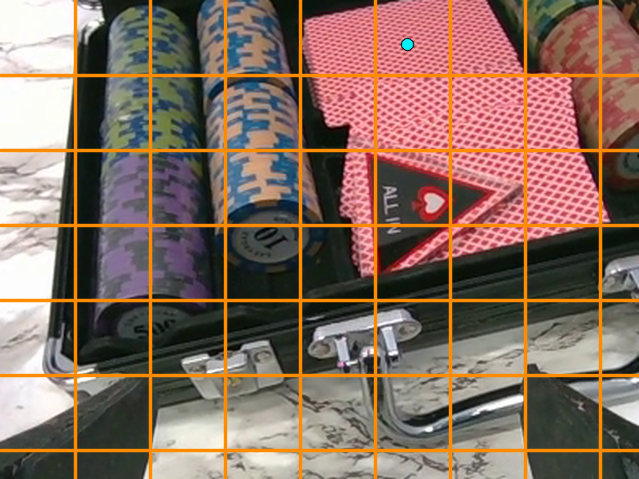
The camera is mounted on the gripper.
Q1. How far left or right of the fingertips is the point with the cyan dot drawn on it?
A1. Right by 28 mm.

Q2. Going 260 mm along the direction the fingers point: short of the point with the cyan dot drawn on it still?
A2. No.

